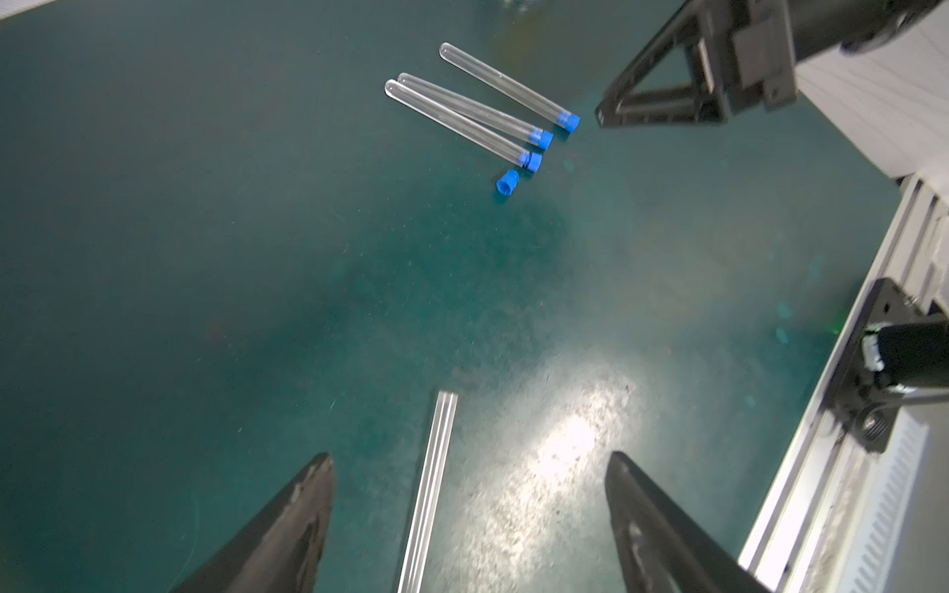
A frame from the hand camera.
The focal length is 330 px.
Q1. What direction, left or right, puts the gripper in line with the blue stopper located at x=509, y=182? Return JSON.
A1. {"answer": "right"}

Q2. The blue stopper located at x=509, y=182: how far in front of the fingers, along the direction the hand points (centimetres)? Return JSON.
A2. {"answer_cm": 26.2}

